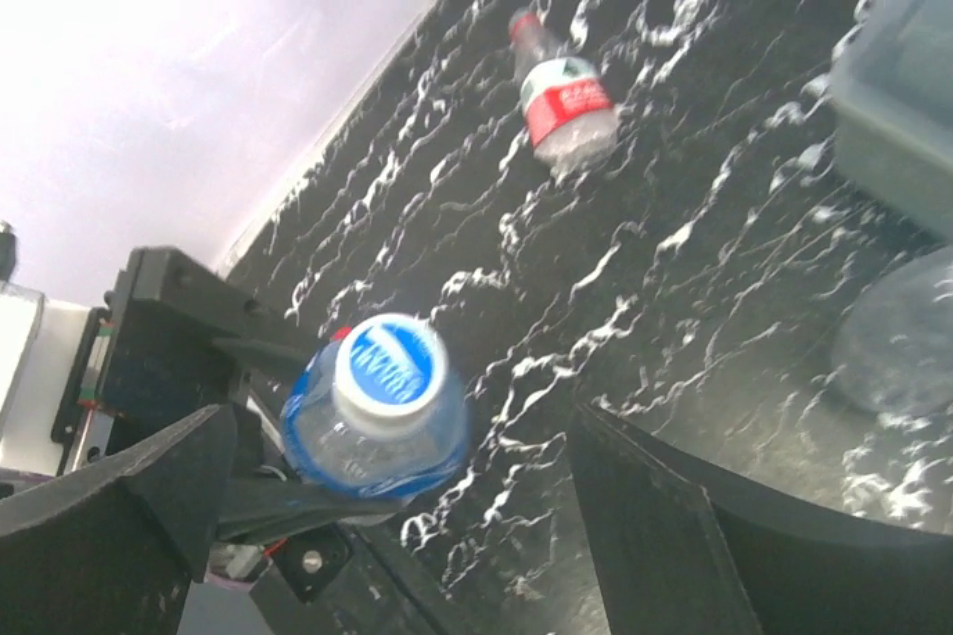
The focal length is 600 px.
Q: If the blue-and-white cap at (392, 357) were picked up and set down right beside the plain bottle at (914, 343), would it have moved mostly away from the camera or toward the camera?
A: Away from the camera.
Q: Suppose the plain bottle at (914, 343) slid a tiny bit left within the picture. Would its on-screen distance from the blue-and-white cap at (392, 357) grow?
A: No.
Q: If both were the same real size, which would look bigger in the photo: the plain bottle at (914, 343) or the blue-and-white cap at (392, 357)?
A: The blue-and-white cap.
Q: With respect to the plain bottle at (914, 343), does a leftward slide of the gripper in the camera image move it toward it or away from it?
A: Away from it.
